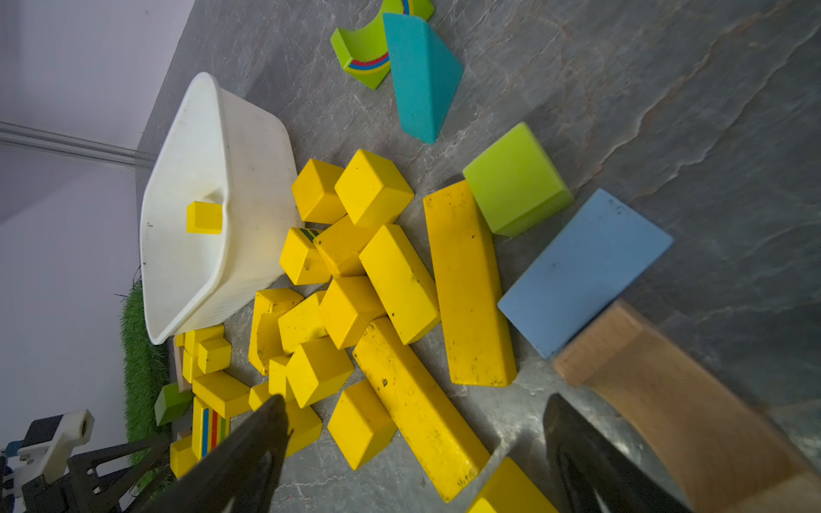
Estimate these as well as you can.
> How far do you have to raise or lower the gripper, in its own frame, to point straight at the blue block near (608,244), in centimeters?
4.2 centimetres up.
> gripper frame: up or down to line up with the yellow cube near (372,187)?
Up.
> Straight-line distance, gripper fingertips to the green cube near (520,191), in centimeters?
8.4 centimetres.
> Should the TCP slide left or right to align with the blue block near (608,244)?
Right.
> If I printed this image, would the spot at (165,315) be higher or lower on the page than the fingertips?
Higher.
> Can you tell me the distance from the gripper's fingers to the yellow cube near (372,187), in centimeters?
10.7 centimetres.
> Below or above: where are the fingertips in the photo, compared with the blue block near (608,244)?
Below.
